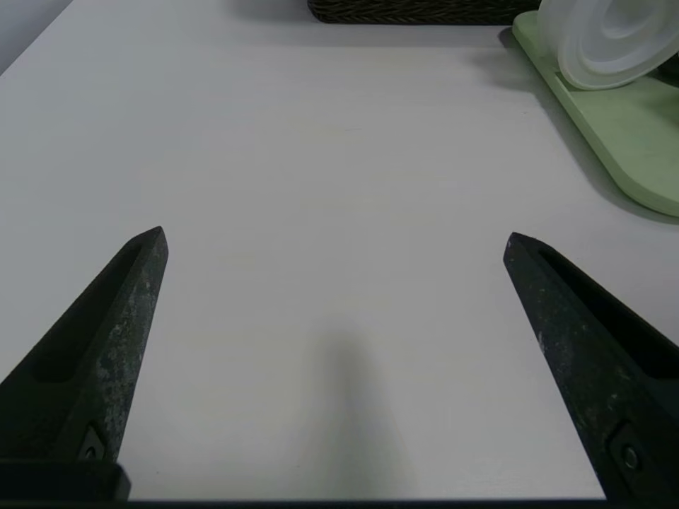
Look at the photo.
[INFO] viewer distance to the spot at (49, 165): 10.5 inches
[INFO] the white round plastic spool at (618, 35) camera range: 13.0 inches
[INFO] farther of the spot at (157, 42) and the bare white tabletop at (286, 163): the spot at (157, 42)
[INFO] the spot at (678, 452) distance to camera: 2.8 inches
